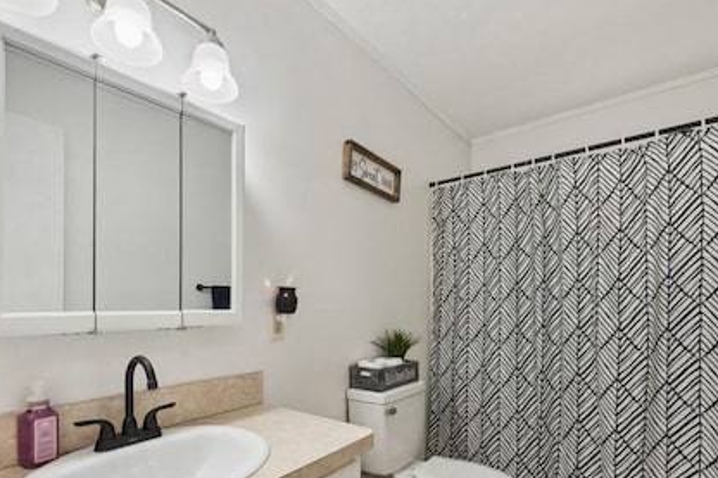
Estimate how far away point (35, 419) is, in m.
0.86
